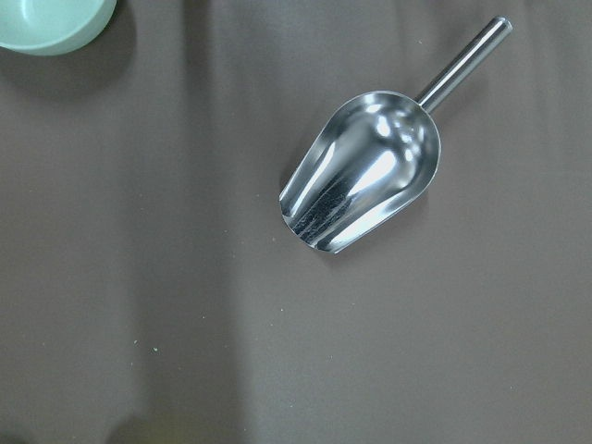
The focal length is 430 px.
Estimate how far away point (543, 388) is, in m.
0.381
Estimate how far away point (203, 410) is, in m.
0.379
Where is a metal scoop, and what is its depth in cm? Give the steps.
Pixel: (371, 162)
Edge pixels: (296, 234), (509, 22)
Span in the image = sqrt((509 - 296)**2 + (234 - 22)**2) = 301 px
Actual span ~ 23.8 cm
Distance from the camera = focal length * actual span / span in the image = 430 * 23.8 / 301 = 34.0 cm
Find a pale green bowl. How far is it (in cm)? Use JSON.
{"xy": [35, 27], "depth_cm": 37.7}
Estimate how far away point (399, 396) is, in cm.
38.0
